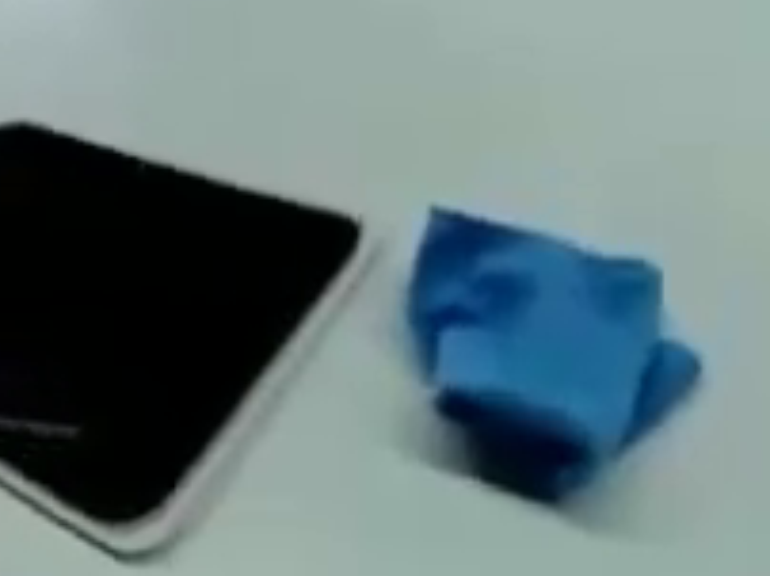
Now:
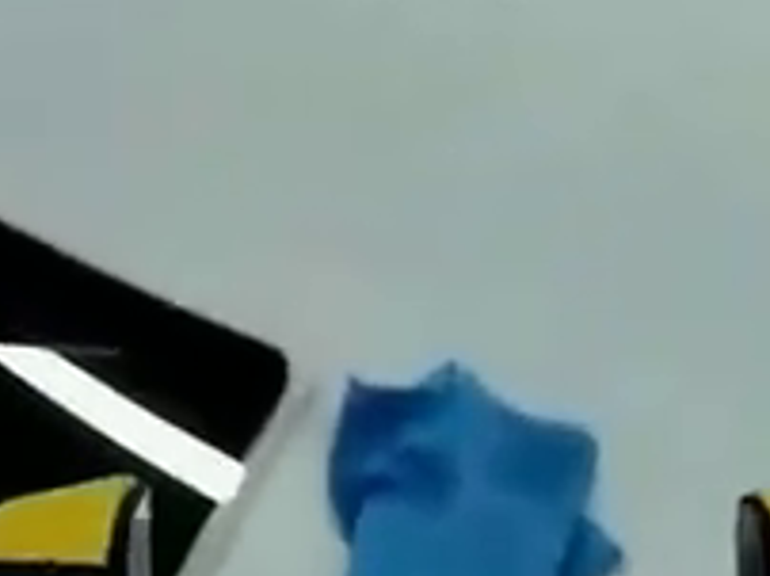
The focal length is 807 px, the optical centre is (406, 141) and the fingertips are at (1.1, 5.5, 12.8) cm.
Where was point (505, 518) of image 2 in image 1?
[588, 329]
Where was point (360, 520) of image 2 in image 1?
[441, 341]
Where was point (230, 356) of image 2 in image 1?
[298, 226]
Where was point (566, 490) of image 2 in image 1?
[637, 315]
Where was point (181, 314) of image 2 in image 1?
[247, 196]
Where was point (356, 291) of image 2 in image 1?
[416, 186]
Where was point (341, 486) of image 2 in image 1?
[419, 313]
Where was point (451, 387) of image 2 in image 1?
[523, 232]
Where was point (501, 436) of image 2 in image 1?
[574, 267]
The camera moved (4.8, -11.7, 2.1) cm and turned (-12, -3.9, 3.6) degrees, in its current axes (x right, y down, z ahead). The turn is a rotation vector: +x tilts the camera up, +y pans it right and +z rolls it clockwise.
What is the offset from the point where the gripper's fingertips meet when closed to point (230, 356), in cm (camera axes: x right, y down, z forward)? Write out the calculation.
In image 1: (298, 226)
Lens distortion: small
With the camera's turn undone = (298, 226) rotated by (12, 3.9, -3.6) degrees = (354, 61)
Parallax in y = 61 - 356 = -295 px
Pixels from centre = 61 - 141 = -80 px
Depth = (focal length * move down - pixels from centre * move ahead) / parallax = (807 * (-11.7) - (-80) * 2.1) / (-295) = (-9441.9 - (-168)) / (-295) = -9273.9 / (-295) = 31.4 cm
Right of the camera ~ -7.2 cm
Down from the camera ~ 8.7 cm
Offset = (right, down, depth) - fingertips = (-7.2, 8.7, 31.4) - (1.1, 5.5, 12.8) = (-8.3, 3.2, 18.6) cm
Is that point where the fingertips would close? no
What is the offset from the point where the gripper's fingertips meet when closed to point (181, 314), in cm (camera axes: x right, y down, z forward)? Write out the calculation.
In image 1: (247, 196)
Lens distortion: small
With the camera's turn undone = (247, 196) rotated by (12, 3.9, -3.6) degrees = (301, 35)
Parallax in y = 35 - 314 = -279 px
Pixels from centre = 35 - 141 = -106 px
Depth = (focal length * move down - pixels from centre * move ahead) / parallax = (807 * (-11.7) - (-106) * 2.1) / (-279) = (-9441.9 - (-222.6)) / (-279) = -9219.3 / (-279) = 33.0 cm
Right of the camera ~ -9.7 cm
Down from the camera ~ 7.4 cm
Offset = (right, down, depth) - fingertips = (-9.7, 7.4, 33.0) - (1.1, 5.5, 12.8) = (-10.8, 1.9, 20.2) cm
Is that point where the fingertips would close? no
